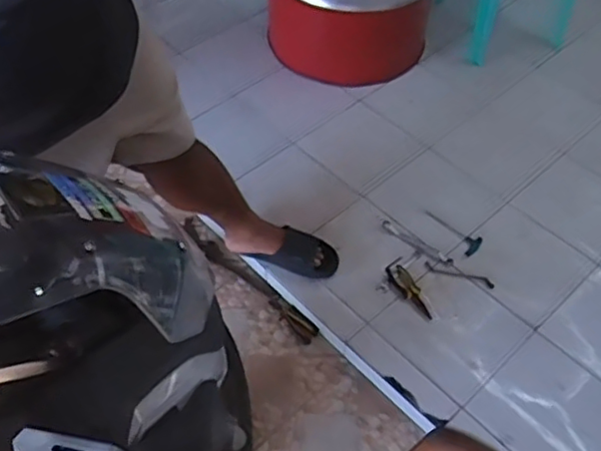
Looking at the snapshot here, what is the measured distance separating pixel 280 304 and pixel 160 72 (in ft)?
2.571

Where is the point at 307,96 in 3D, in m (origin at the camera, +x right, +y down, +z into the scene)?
(0.026, -0.445, 2.193)

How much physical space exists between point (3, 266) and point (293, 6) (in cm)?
174.0

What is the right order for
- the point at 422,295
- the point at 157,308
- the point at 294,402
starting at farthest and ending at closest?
the point at 422,295
the point at 294,402
the point at 157,308

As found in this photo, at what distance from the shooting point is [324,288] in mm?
1679

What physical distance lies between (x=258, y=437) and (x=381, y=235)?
0.656m

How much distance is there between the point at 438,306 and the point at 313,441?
494 millimetres

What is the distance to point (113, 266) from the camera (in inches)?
23.63

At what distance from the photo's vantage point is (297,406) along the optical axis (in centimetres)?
156.7

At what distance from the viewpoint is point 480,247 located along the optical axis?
1.818 m

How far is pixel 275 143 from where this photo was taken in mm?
2084

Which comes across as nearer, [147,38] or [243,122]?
[147,38]

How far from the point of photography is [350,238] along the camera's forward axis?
178.5 cm

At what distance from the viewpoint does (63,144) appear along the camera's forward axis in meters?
1.047

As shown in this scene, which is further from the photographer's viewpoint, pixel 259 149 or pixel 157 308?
pixel 259 149

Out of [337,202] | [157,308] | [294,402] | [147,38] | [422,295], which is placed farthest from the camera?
[337,202]

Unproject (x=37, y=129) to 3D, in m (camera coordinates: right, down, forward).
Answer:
(-0.400, -0.147, 0.971)

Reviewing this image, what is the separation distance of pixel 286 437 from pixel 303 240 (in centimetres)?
51.6

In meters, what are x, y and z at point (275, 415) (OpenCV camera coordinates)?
(-0.062, 0.461, 1.545)

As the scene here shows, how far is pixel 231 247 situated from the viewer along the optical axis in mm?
1705

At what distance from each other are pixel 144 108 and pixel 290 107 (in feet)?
3.356

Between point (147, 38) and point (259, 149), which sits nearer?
point (147, 38)

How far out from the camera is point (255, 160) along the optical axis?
2089 mm
